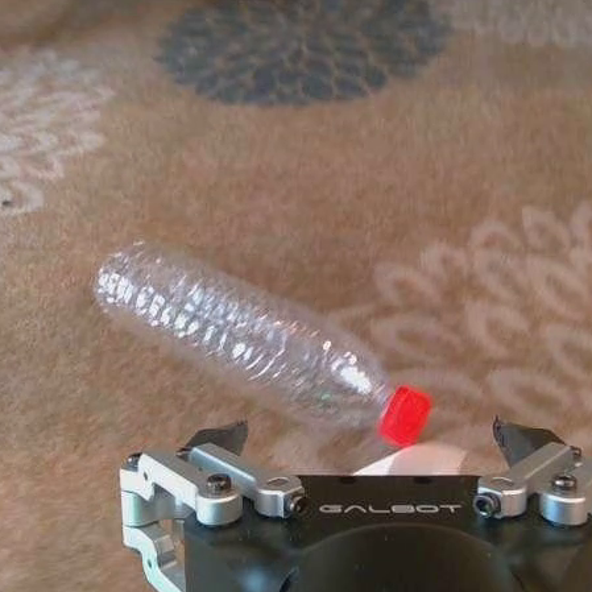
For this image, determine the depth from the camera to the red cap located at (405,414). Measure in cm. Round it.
28 centimetres
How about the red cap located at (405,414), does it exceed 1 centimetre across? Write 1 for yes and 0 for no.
1
